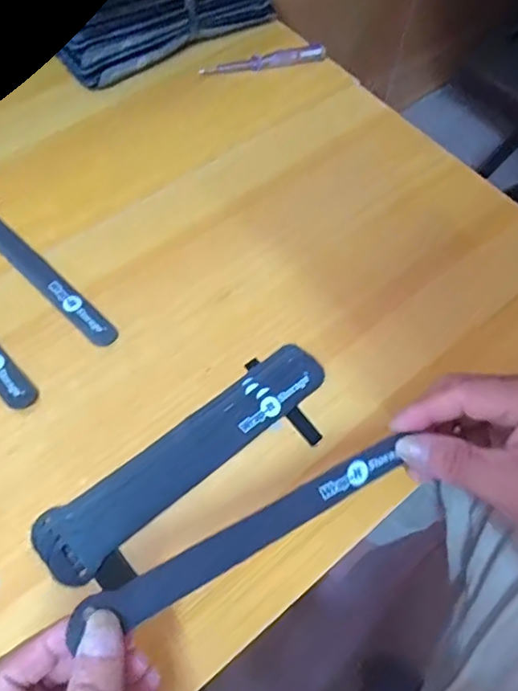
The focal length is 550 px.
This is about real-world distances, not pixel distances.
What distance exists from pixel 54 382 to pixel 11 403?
2.9 cm

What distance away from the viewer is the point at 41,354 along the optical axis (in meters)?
0.38

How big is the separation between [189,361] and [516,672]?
1.002ft

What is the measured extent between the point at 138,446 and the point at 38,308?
0.416ft

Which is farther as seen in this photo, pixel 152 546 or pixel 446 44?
pixel 446 44

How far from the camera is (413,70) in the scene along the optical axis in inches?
44.69

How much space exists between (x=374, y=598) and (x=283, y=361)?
0.54 meters

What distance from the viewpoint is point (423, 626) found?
2.455 feet

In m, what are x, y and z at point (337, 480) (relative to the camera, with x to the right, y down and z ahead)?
(0.042, 0.072, 0.296)

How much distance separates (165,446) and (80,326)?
4.24 inches

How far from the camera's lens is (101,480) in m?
0.34

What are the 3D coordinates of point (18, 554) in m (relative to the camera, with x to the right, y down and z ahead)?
(-0.137, 0.119, 0.315)

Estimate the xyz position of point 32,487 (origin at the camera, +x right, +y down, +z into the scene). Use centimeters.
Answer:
(-13.7, 8.6, 33.6)

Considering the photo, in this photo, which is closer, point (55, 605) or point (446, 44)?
point (55, 605)

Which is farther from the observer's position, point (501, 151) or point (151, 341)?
point (501, 151)

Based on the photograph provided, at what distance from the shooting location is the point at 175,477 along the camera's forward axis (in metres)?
0.34

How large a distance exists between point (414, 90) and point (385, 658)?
3.545ft

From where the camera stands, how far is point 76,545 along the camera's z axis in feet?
1.04

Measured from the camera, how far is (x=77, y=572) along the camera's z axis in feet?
1.02

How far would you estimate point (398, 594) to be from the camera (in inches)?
30.07

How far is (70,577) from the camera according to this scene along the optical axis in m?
0.31

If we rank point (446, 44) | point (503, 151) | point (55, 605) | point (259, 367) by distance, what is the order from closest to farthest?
point (55, 605), point (259, 367), point (446, 44), point (503, 151)

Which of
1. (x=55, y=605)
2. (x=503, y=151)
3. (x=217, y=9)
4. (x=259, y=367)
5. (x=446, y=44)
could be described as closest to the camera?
(x=55, y=605)
